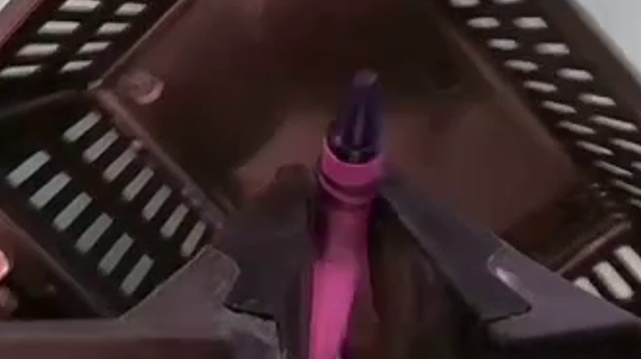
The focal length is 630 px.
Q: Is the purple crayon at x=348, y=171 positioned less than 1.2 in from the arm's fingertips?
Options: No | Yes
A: Yes
